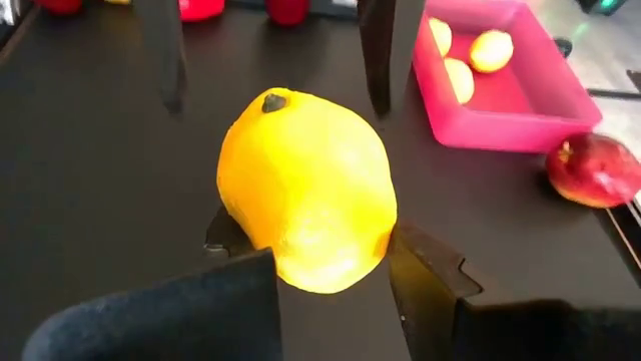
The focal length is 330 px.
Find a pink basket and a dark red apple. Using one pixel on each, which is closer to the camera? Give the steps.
Pink basket: pixel (531, 106), depth ≈ 47.1 cm
Dark red apple: pixel (593, 165), depth ≈ 35.0 cm
Comparison: 35.0 < 47.1
Closer: dark red apple
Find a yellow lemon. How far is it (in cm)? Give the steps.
Position in the image: (493, 48)
Opposite edges: (471, 51), (512, 51)
Size in the image = 512 - 471 = 41 px
Physical size ≈ 6.0 cm
Depth = focal length * physical size / size in the image = 330 * 6.0 / 41 = 48.3 cm
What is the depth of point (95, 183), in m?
0.300
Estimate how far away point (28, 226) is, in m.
0.269
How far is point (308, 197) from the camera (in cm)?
8.4
